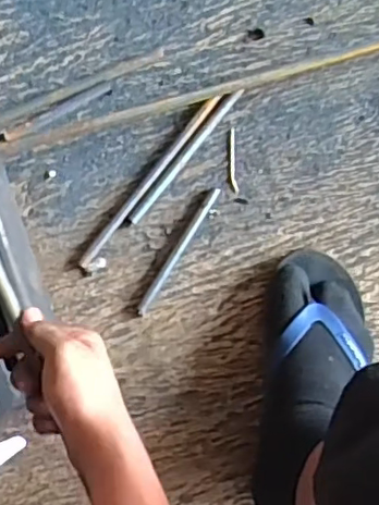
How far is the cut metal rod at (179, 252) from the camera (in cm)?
67.6
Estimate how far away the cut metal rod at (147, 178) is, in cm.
69.0
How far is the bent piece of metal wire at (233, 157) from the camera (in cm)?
69.8
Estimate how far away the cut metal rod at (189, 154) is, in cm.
69.5
